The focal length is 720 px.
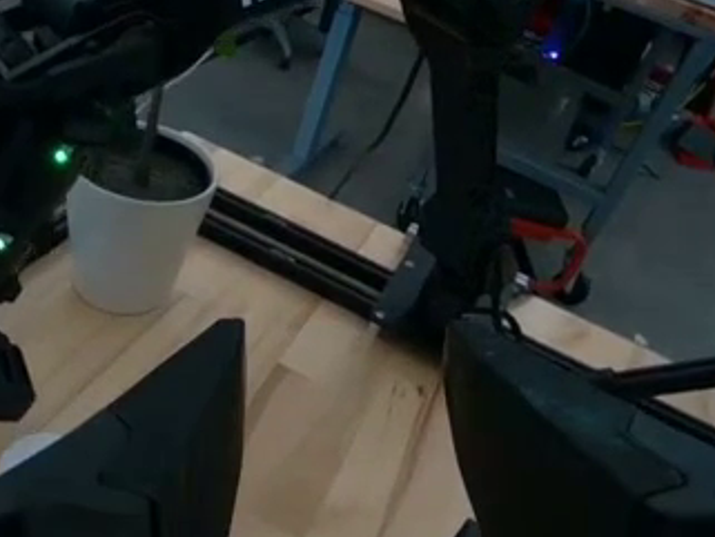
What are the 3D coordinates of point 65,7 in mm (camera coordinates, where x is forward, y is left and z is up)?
(296, 126, 113)

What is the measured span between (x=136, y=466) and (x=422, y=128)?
3.440 metres

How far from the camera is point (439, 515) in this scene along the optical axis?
596 millimetres

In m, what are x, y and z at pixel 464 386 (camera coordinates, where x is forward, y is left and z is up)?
(0.100, -0.014, -0.016)

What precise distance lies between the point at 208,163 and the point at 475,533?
410mm

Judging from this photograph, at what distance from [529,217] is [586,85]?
3.168ft

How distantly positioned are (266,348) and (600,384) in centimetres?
32.4

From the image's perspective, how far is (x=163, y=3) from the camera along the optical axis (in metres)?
0.312

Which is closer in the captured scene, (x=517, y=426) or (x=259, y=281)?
(x=517, y=426)

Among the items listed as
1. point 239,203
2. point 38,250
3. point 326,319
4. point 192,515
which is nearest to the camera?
point 192,515

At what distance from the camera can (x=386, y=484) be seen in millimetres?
601

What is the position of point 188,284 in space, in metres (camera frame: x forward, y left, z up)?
(0.714, 0.170, -0.015)

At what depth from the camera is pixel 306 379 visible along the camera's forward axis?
2.182ft

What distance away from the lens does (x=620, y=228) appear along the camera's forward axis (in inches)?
125.53

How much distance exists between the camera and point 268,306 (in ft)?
2.397

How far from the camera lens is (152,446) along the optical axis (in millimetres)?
66

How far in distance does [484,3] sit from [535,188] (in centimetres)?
226.0

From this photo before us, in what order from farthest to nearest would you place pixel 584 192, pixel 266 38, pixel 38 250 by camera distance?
pixel 266 38 > pixel 584 192 > pixel 38 250

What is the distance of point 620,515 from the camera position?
0.066 metres

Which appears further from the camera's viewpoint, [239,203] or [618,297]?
[618,297]

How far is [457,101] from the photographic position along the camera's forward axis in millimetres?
542

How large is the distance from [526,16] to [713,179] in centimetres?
398.4

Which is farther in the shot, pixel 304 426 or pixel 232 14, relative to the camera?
pixel 304 426
